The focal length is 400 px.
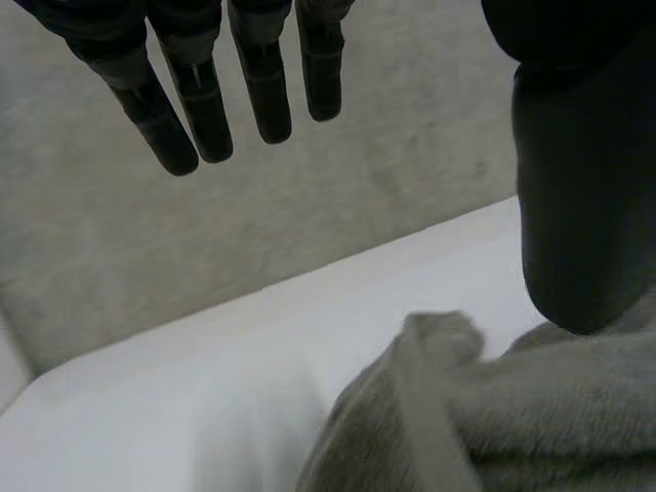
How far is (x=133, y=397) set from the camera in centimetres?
40.4

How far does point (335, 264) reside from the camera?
646 mm

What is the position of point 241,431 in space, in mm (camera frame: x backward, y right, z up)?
(-298, -65, -135)

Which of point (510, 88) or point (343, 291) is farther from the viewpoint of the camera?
point (510, 88)

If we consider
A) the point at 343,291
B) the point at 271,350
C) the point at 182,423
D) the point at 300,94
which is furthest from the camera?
the point at 300,94

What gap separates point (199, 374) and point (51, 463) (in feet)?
0.444

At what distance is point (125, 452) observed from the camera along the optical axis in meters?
0.317

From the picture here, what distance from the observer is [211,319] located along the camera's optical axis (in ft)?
1.860

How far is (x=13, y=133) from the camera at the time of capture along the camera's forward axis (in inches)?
20.47

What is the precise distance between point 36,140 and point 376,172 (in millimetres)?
486

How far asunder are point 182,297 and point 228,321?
0.116 metres

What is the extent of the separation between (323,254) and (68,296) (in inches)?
14.94

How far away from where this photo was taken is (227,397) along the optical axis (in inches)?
13.77

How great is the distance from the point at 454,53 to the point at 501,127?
154 mm

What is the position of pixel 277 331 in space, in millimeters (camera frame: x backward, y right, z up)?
(-455, -58, -93)

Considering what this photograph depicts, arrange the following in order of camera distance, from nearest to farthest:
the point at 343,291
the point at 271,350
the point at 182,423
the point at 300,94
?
the point at 182,423, the point at 271,350, the point at 343,291, the point at 300,94

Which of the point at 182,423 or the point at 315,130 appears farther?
the point at 315,130

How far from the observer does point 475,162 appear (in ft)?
2.330

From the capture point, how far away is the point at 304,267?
2.153ft

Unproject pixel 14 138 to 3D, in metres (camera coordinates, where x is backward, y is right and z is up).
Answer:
(-0.521, -0.411, 0.145)

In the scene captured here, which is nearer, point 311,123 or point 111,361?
point 111,361

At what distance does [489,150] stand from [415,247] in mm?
257

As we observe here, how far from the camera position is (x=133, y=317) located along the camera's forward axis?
23.57 inches
